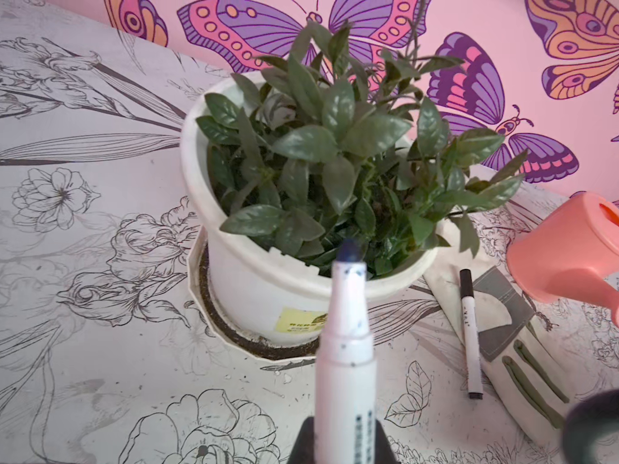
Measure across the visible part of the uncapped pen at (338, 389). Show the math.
True size ≈ 1.2 cm
Edges: (315, 389), (375, 389)
Apparent size = 375 − 315 = 60 px
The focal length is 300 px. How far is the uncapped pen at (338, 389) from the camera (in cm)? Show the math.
Depth = focal length × true size / apparent size = 300 × 1.2 / 60 = 6.0 cm
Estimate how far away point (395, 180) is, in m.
0.160
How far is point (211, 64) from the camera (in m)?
0.432
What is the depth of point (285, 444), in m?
0.234
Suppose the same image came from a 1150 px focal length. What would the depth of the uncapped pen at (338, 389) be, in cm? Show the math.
Depth = focal length × true size / apparent size = 1150 × 1.2 / 60 = 23.0 cm
